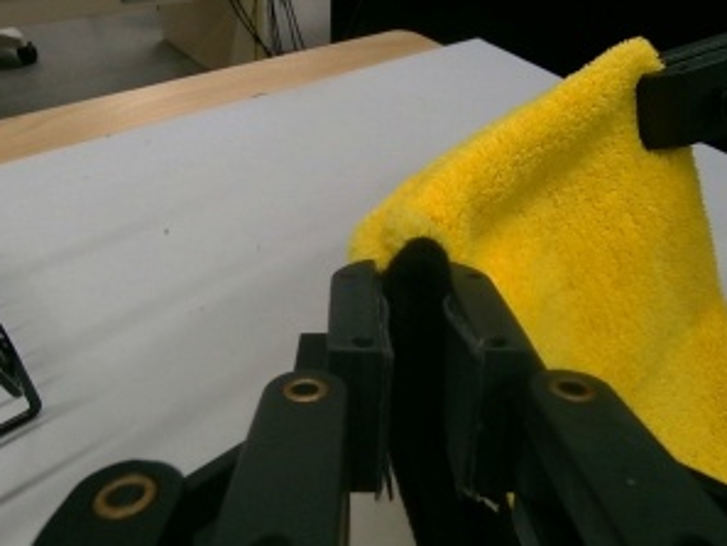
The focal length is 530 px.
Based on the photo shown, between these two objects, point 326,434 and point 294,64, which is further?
point 294,64

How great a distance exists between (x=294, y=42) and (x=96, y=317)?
161.4cm

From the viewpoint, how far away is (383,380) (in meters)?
0.079

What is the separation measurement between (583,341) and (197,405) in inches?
6.01

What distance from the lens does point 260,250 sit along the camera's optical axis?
0.964ft

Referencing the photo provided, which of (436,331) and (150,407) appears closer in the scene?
(436,331)

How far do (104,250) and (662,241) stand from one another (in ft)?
0.844

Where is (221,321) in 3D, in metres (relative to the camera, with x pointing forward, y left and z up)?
(0.254, 0.068, -0.024)

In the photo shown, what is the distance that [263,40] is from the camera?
5.209 ft

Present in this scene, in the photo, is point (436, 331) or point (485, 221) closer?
point (436, 331)

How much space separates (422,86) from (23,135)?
32.2 centimetres

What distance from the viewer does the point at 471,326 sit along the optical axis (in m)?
0.082

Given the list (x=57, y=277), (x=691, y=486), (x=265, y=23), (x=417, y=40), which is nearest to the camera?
(x=691, y=486)

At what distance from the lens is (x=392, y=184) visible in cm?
35.5

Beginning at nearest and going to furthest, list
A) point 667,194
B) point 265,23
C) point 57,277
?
point 667,194, point 57,277, point 265,23

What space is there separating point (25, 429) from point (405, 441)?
0.180 m

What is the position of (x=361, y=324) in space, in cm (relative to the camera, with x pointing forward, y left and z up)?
(8.4, 0.0, -0.8)

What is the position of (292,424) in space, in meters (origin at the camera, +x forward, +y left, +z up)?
(0.064, 0.009, -0.018)

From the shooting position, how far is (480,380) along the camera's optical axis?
75 millimetres

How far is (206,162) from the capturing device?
0.350 meters

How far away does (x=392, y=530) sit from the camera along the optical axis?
192mm

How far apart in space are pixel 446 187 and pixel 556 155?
0.044m

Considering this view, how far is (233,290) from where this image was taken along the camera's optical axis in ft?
0.886
